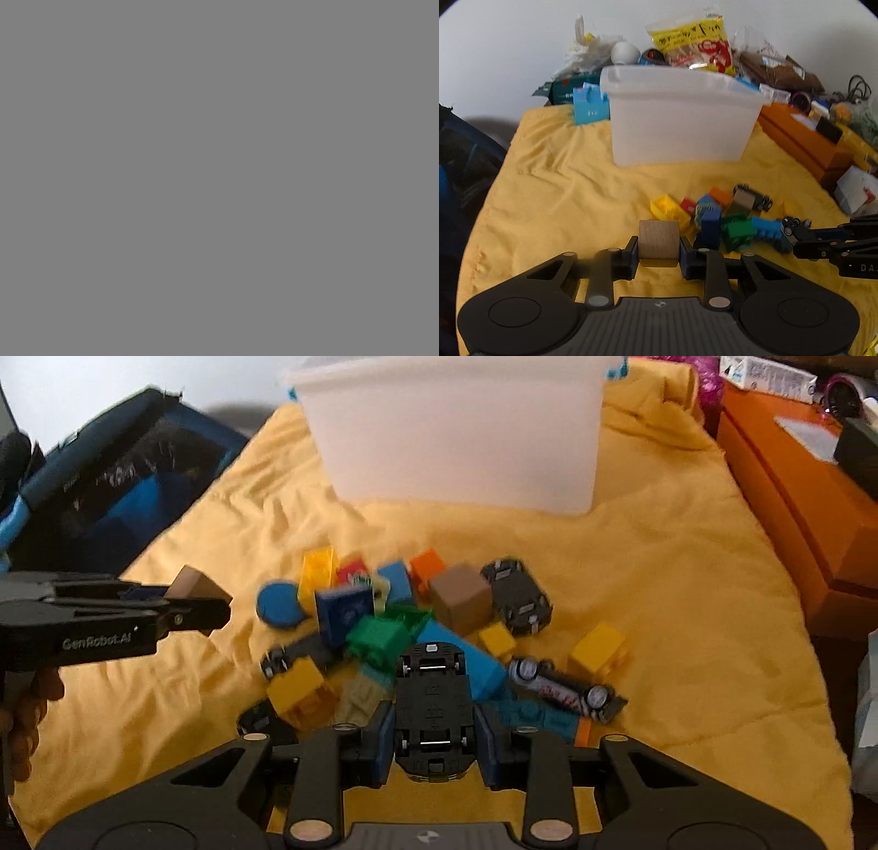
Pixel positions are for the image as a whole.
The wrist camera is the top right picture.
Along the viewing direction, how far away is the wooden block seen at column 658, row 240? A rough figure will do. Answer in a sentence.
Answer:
I'd estimate 141 millimetres.
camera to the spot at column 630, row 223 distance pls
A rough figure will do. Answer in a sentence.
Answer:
It's roughly 243 millimetres from the lens.
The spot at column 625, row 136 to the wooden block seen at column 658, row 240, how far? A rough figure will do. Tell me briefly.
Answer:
roughly 198 millimetres
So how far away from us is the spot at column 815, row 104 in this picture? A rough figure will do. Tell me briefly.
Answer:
Maybe 428 millimetres.
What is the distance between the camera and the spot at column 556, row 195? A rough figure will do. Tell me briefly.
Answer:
Maybe 261 millimetres.
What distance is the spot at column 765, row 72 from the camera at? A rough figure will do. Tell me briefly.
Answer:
Depth: 442 millimetres.
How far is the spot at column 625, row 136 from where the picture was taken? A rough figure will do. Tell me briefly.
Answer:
292 millimetres, roughly.
